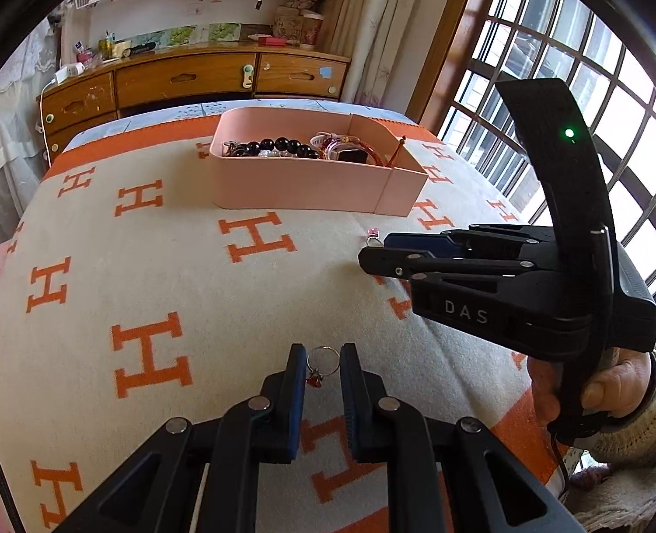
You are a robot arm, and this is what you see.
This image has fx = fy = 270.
Prompt: Checking: how far is pixel (358,88) from my camera right now?
(A) 901 mm
(B) 263 mm
(C) 142 mm
(D) 487 mm
Response: (A)

Prompt: Checking: how far is pixel (232,139) from my camera right now?
(A) 56 mm
(B) 120 mm
(C) 545 mm
(D) 256 mm
Response: (D)

Prompt: Checking: how far is pixel (369,239) from my camera right now?
(A) 121 mm
(B) 211 mm
Response: (B)

Prompt: Checking: how far is pixel (434,292) from my camera right now?
(A) 106 mm
(B) 245 mm
(C) 161 mm
Response: (A)

Prompt: Checking: how far is pixel (285,362) from my camera right now?
(A) 67 mm
(B) 135 mm
Response: (B)

Prompt: Checking: how far is pixel (401,221) from my camera right now?
(A) 356 mm
(B) 162 mm
(C) 240 mm
Response: (C)

